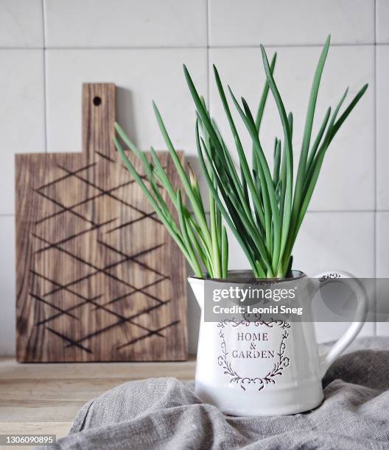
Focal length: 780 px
(1) The cutting board handle at (99,118) closer than 68 centimetres to the lens?
Solution: nope
(2) I need the actual distance from the white ceramic jug at (270,359) to the wooden cutting board at (95,254), not the on-screen one. Round it. Spell it out.
Solution: thirty-two centimetres
(3) I need to know which of the jug handle at (353,326) and the wooden cutting board at (95,254) is farther from the camera.
Solution: the wooden cutting board
